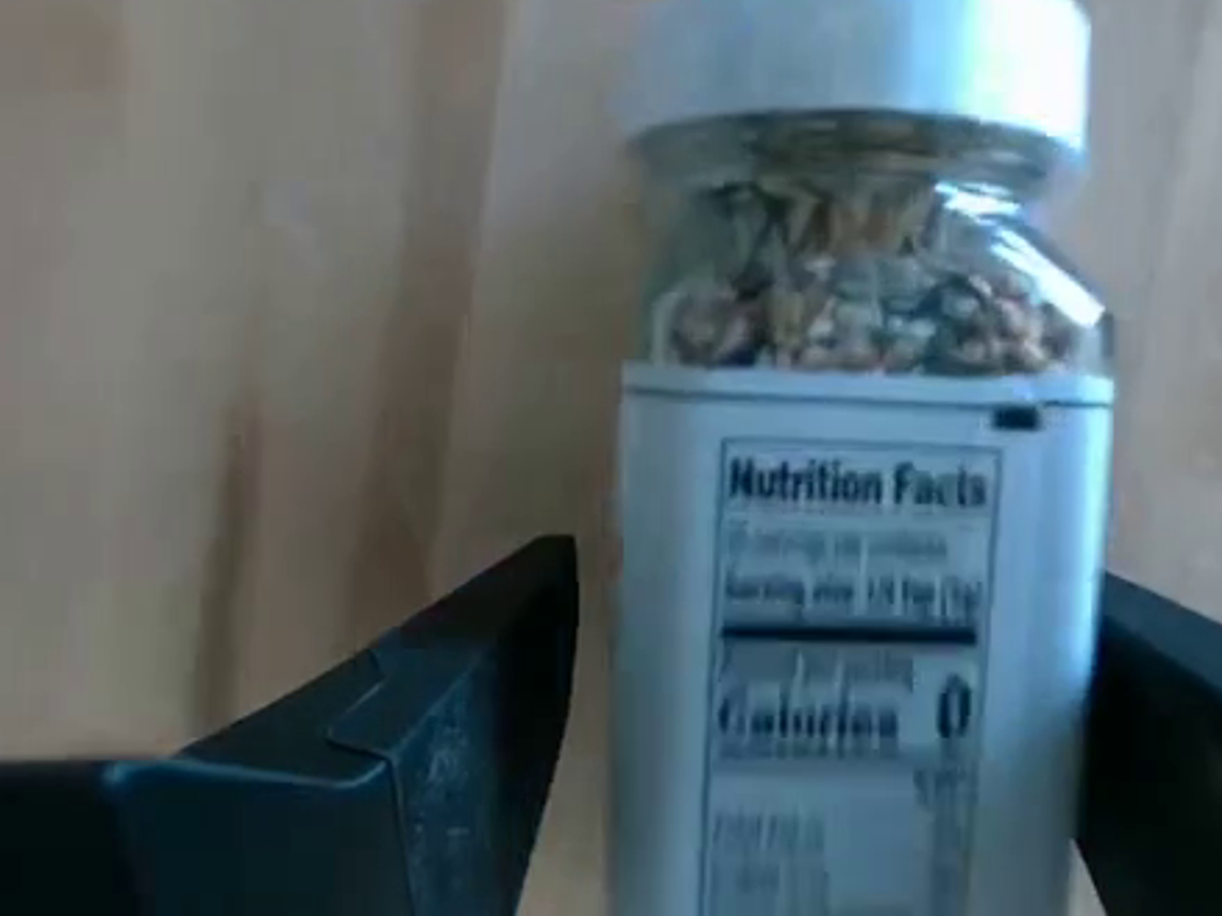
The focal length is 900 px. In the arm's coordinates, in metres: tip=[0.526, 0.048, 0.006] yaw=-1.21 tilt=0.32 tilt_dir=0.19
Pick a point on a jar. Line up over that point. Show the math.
Jar: at (867, 455)
Spot straight below the gripper: (793, 569)
Error right in the picture ≈ 0.001 m
Error up in the picture ≈ 0.017 m
Picture right, in the arm's axes = (cos(yaw), sin(yaw)) = (cos(-1.21), sin(-1.21)) = (0.353, -0.936)
Picture up, in the arm's axes = (-sin(yaw), cos(yaw)) = (0.936, 0.353)
Move = error right × picture right + error up × picture up = 0.001 × (0.353, -0.936) + 0.017 × (0.936, 0.353) = (0.016, 0.005) m
New position = tip + move = (0.526, 0.048) + (0.016, 0.005) = (0.542, 0.053) m
Distance to move = √(0.016² + 0.005²) = 0.017 m
Lined up already (within 0.02 m)? 0.017 < 0.02, so yes
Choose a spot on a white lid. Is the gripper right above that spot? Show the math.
White lid: at (822, 29)
Spot straight below the gripper: (793, 569)
Error right in the picture ≈ -0.003 m
Error up in the picture ≈ 0.050 m
Picture right, in the arm's axes = (cos(yaw), sin(yaw)) = (cos(-1.21), sin(-1.21)) = (0.353, -0.936)
Picture up, in the arm's axes = (-sin(yaw), cos(yaw)) = (0.936, 0.353)
Move = error right × picture right + error up × picture up = -0.003 × (0.353, -0.936) + 0.050 × (0.936, 0.353) = (0.046, 0.020) m
New position = tip + move = (0.526, 0.048) + (0.046, 0.020) = (0.572, 0.068) m
Distance to move = √(0.046² + 0.020²) = 0.050 m
Lined up (within 0.02 m)? 0.050 ≥ 0.02, so no
